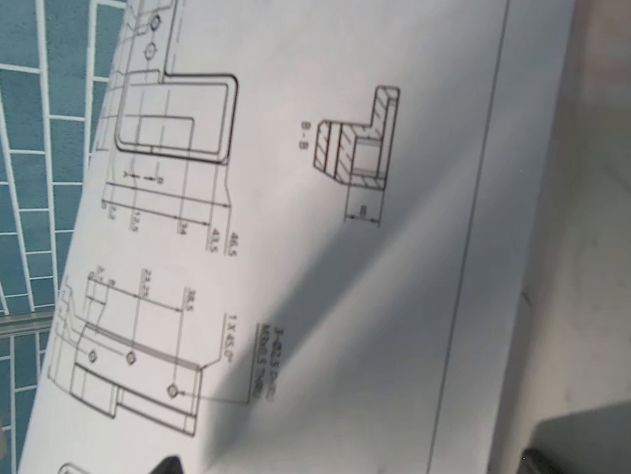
I'm the arm. In my wrist camera, how far is the drawing @ column 354, row 148 above or below where I'm pointing?
Answer:
up 6.0 centimeters
What lateral correction lines the TCP up with the drawing @ column 354, row 148?
Answer:
right 0.4 centimeters
How far would my fingertips travel in a straight line to get to the diagram sheet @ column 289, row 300?
Answer:
4.0 centimeters
how far in front of the tool tip is the drawing @ column 354, row 148, along the approach
Answer:
4.0 centimeters
